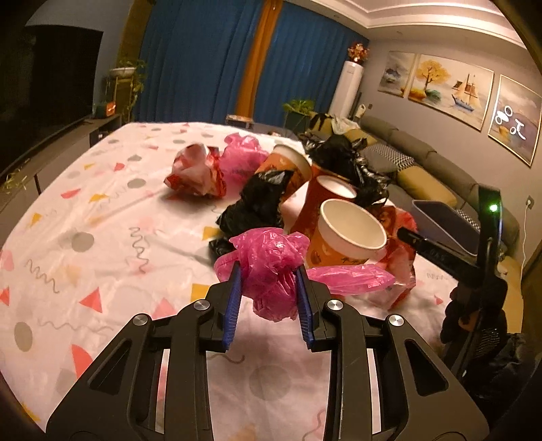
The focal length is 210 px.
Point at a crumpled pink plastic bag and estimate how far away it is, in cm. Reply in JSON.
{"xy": [267, 251], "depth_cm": 11.3}
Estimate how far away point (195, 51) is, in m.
2.110
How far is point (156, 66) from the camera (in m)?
2.075
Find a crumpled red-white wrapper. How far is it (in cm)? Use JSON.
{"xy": [196, 173], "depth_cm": 24.4}
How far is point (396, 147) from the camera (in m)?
2.027
